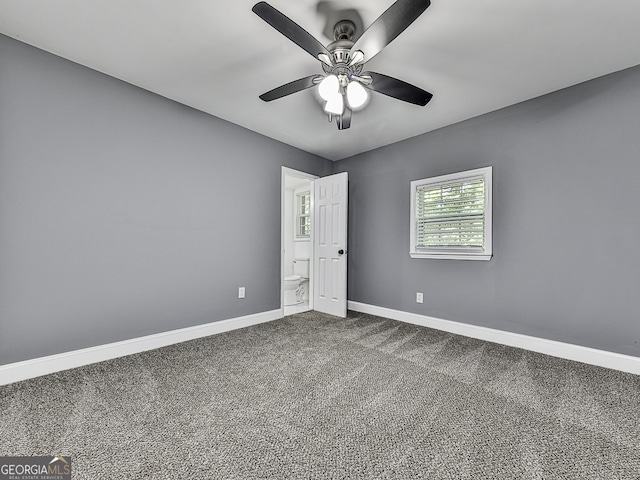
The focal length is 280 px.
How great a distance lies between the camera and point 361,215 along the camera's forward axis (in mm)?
4203

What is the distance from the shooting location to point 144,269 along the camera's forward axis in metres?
2.66

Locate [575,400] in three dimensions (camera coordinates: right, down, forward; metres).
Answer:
(1.64, 1.03, 1.83)

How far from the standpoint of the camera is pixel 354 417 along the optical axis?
5.34ft

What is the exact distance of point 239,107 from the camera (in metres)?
2.96

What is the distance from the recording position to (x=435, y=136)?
3.46 meters

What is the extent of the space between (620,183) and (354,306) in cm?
309

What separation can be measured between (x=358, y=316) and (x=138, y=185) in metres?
2.99

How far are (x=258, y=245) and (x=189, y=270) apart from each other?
0.90 meters

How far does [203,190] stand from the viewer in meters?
3.08

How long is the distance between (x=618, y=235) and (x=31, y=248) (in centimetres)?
456

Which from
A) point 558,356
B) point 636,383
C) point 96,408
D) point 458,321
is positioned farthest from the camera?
point 458,321

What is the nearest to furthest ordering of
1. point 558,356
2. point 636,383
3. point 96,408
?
point 96,408 → point 636,383 → point 558,356

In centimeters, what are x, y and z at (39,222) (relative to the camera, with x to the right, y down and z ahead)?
(-209, -13, 212)

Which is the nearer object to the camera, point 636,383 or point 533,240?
point 636,383

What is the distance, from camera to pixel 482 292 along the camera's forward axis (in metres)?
3.05

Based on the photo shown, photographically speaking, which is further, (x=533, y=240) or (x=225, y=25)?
(x=533, y=240)

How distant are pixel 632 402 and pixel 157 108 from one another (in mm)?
4342

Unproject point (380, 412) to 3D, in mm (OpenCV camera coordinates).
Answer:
(358, 1020, 1682)

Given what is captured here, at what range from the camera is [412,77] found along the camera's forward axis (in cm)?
241

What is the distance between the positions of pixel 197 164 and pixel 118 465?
257 centimetres

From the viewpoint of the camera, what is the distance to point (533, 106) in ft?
9.01

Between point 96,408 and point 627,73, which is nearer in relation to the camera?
point 96,408
